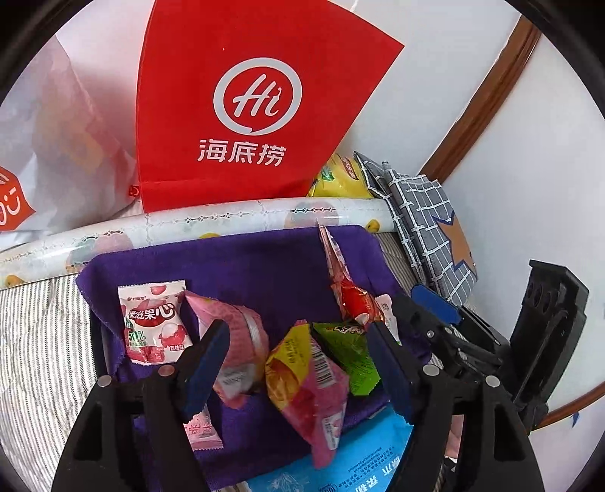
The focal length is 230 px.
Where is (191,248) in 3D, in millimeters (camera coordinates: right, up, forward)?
(-100, 14, 203)

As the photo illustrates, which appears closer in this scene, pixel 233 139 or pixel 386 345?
pixel 386 345

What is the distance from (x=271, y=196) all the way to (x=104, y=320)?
238mm

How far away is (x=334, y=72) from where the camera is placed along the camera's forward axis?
0.163 m

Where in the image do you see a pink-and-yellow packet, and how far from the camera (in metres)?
[303, 382], 0.139 metres

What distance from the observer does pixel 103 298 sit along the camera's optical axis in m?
0.145

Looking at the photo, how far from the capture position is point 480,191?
465 mm

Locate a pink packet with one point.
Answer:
[242,341]

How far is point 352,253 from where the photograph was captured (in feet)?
1.008

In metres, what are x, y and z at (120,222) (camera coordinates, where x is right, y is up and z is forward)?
(-0.167, 0.038, 0.170)

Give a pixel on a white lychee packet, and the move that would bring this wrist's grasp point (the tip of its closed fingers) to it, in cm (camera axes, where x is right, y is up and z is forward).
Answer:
(151, 322), offset (-11.9, -1.3, 2.8)

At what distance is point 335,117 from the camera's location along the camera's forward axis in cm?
21.3

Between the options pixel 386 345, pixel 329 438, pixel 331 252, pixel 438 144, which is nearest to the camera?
pixel 386 345

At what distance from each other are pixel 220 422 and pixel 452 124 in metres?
0.756

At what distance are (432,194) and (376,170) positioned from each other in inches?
7.04

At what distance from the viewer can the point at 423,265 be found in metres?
0.340

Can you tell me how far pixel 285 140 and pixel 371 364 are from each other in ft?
0.788

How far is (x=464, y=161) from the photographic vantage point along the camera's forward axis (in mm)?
485

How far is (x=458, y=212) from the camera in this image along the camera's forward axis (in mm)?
539

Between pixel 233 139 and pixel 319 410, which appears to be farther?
pixel 233 139
